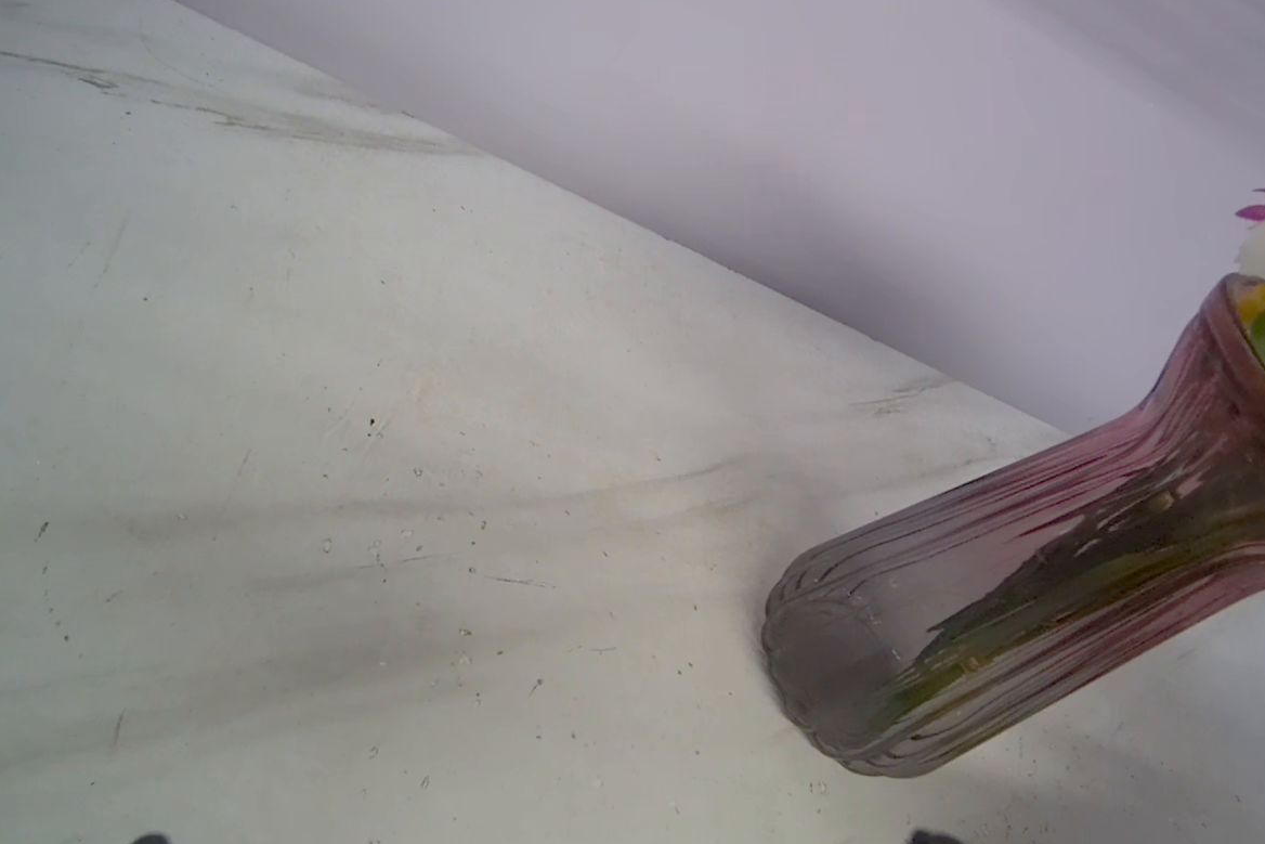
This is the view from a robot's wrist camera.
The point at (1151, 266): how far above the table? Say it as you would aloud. one hundred twenty-eight millimetres
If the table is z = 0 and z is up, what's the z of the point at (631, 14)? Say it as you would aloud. one hundred six millimetres
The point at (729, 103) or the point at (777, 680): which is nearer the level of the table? the point at (777, 680)
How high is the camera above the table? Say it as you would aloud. two hundred eighty-two millimetres
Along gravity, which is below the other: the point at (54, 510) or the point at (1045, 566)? the point at (54, 510)
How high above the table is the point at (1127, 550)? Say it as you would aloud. one hundred sixty millimetres
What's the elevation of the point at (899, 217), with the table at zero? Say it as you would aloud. seventy-nine millimetres
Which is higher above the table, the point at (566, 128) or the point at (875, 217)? the point at (875, 217)
